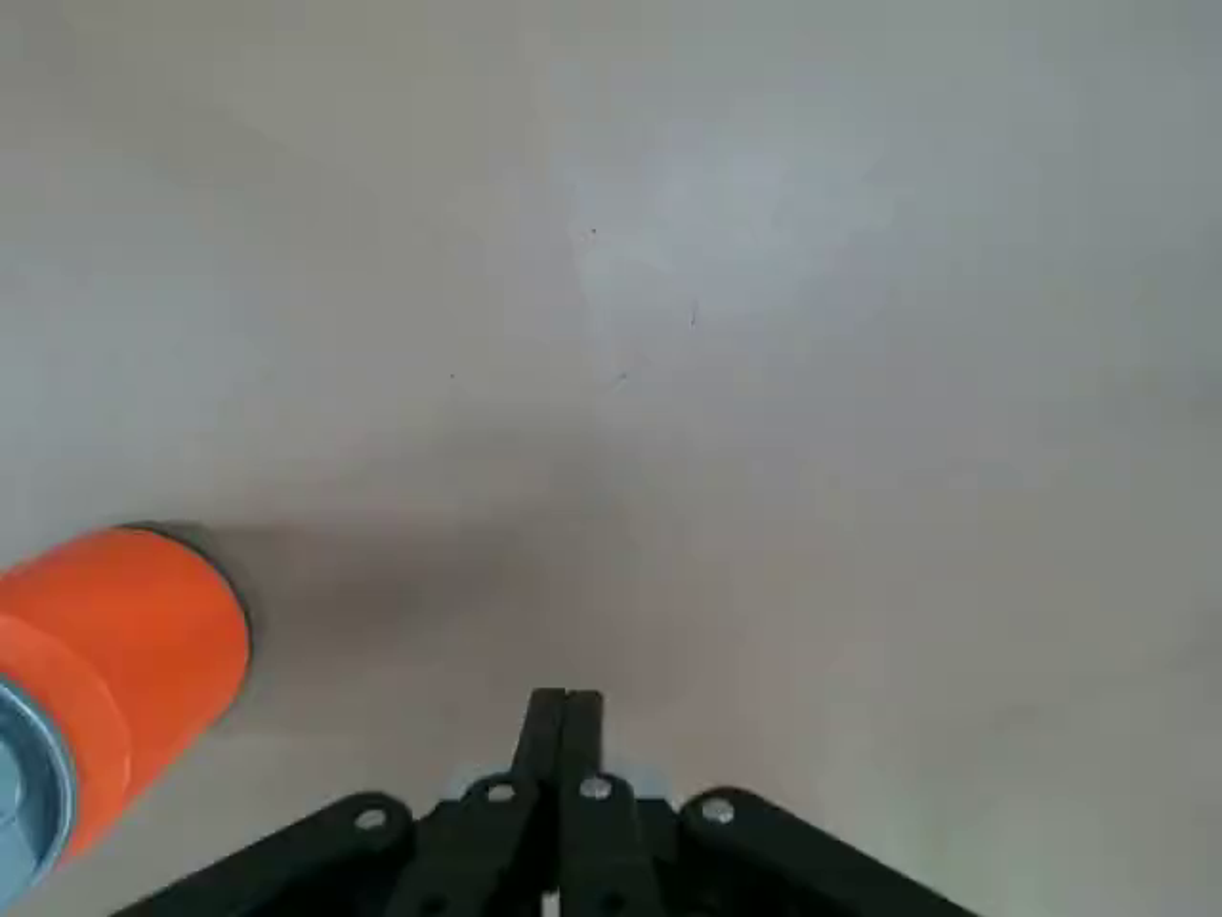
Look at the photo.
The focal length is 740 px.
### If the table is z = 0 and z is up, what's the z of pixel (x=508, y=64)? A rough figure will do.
Its height is 0 cm.

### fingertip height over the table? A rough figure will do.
The tips are 43 cm up.

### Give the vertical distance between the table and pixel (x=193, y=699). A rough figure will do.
It's 9 cm up.

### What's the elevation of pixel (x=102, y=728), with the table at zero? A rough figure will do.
It's 17 cm up.

